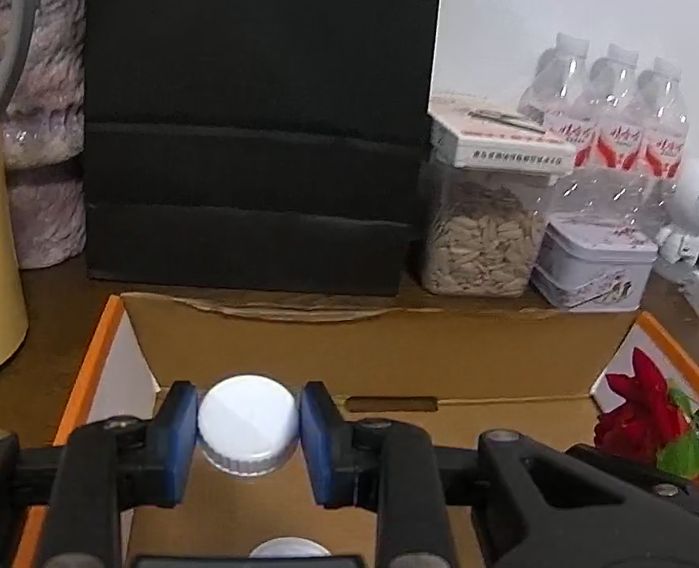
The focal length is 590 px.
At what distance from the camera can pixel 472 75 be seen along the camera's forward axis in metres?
0.521

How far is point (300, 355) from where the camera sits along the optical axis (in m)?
0.329

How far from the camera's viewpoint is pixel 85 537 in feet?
0.211

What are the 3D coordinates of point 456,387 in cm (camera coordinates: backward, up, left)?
(-35.8, -6.4, -6.8)

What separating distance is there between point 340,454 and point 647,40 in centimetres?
59.2

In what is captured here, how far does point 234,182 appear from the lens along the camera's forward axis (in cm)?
42.4

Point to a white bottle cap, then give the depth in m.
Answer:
[248, 423], 0.142 m

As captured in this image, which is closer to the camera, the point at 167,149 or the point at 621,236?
the point at 167,149

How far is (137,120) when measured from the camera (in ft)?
1.293

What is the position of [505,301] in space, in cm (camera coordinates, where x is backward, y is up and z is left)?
(-49.6, -1.6, -13.5)

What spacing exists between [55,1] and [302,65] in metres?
0.186

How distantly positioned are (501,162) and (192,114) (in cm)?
22.1

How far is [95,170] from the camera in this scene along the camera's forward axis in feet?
1.324

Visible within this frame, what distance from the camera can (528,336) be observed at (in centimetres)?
34.7

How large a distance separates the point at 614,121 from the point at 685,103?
0.141m

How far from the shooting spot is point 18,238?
415mm

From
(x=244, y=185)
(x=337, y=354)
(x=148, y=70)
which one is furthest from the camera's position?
(x=244, y=185)

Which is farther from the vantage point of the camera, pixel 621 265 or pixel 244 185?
pixel 621 265
